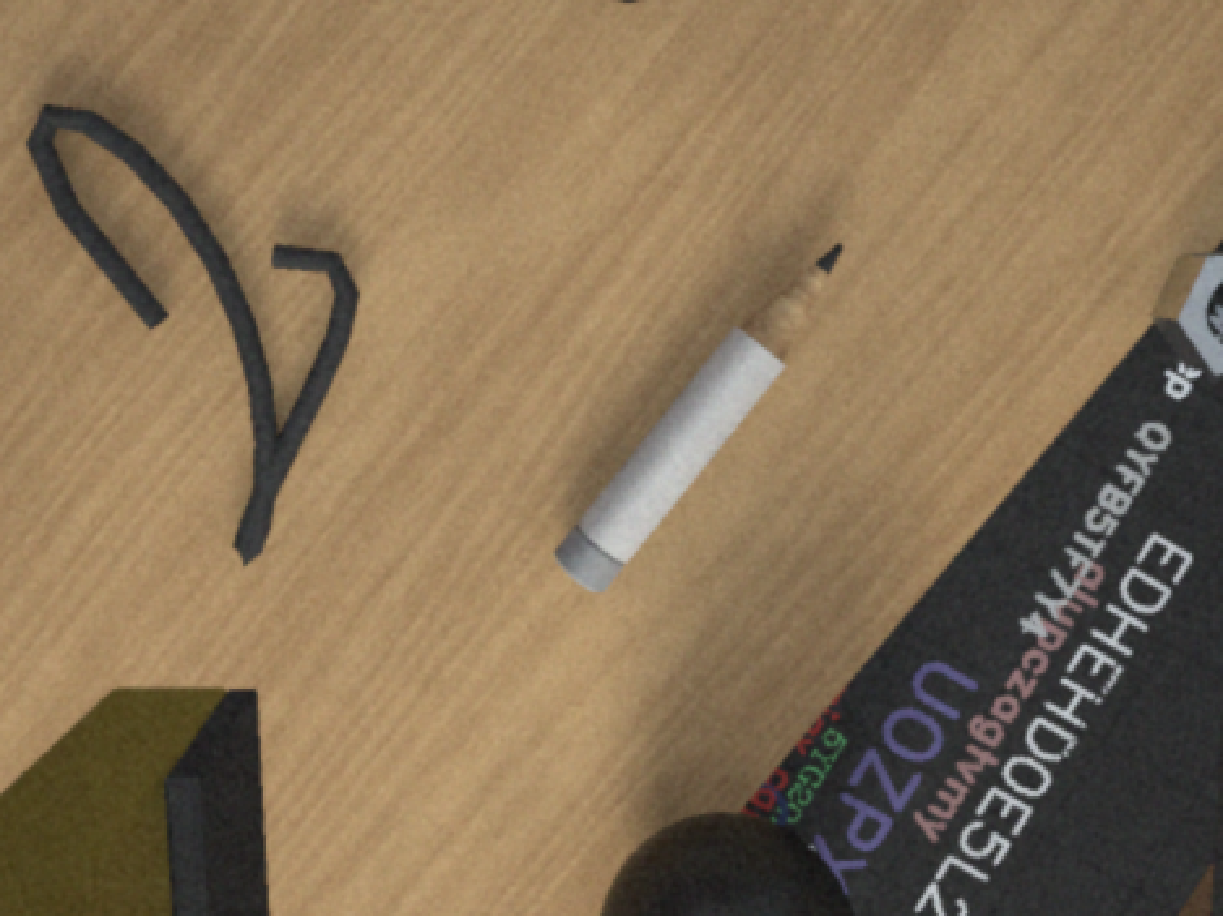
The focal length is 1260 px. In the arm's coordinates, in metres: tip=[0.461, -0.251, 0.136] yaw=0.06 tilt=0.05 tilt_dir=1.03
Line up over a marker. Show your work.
Marker: at (689, 434)
Spot straight below the gripper: (625, 415)
Error right in the image ≈ 0.014 m
Error up in the image ≈ -0.002 m
Image right, in the arm's axes = (cos(yaw), sin(yaw)) = (cos(0.06), sin(0.06)) = (0.998, 0.060)
Image up, in the arm's axes = (-sin(yaw), cos(yaw)) = (-0.060, 0.998)
Move = error right × image right + error up × image up = 0.014 × (0.998, 0.060) + (-0.002) × (-0.060, 0.998) = (0.014, -0.001) m
New position = tip + move = (0.461, -0.251) + (0.014, -0.001) = (0.475, -0.252) m
Length of the move = √(0.014² + (-0.001)²) = 0.014 m
Lined up before moving (within 0.02 m)? 0.014 < 0.02, so yes
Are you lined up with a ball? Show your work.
Ball: at (726, 901)
Spot straight below the gripper: (625, 415)
Error right in the image ≈ 0.018 m
Error up in the image ≈ -0.090 m
Image right, in the arm's axes = (cos(yaw), sin(yaw)) = (cos(0.06), sin(0.06)) = (0.998, 0.060)
Image up, in the arm's axes = (-sin(yaw), cos(yaw)) = (-0.060, 0.998)
Move = error right × image right + error up × image up = 0.018 × (0.998, 0.060) + (-0.090) × (-0.060, 0.998) = (0.023, -0.089) m
New position = tip + move = (0.461, -0.251) + (0.023, -0.089) = (0.484, -0.340) m
Length of the move = √(0.023² + (-0.089)²) = 0.092 m
Lined up (within 0.02 m)? 0.092 ≥ 0.02, so no
